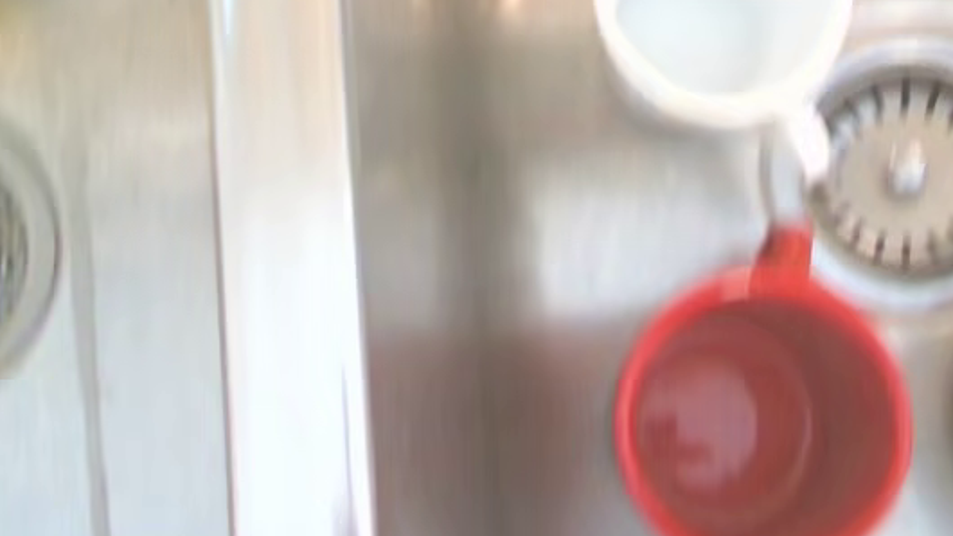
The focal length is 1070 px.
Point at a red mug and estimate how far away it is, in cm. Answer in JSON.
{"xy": [765, 407], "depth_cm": 42.7}
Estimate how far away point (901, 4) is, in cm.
43.8
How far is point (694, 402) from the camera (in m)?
0.427
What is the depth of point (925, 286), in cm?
43.4
